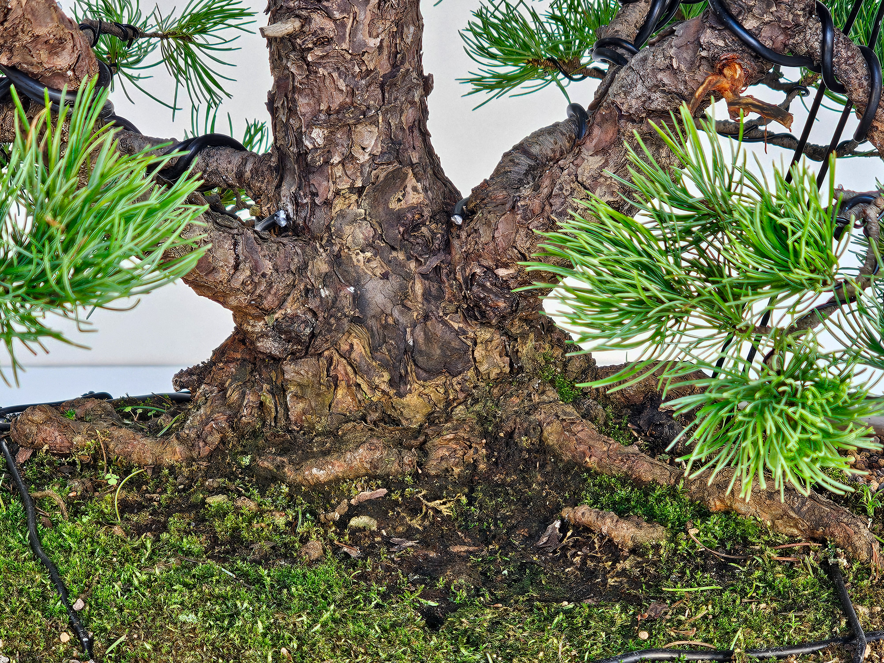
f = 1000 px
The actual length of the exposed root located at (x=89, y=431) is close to 60 mm.
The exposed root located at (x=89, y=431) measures 17 mm across.
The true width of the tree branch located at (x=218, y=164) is 14 mm.
